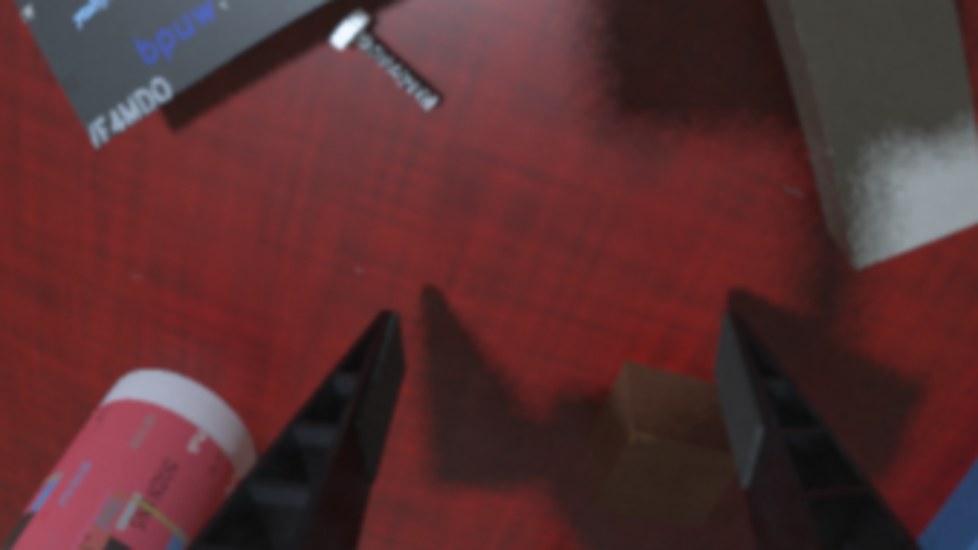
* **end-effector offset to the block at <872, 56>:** 0.063 m to the right; 0.068 m up; 0.005 m forward.
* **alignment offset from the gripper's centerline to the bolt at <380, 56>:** 0.041 m to the left; 0.062 m up.
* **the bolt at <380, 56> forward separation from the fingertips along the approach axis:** 0.020 m.
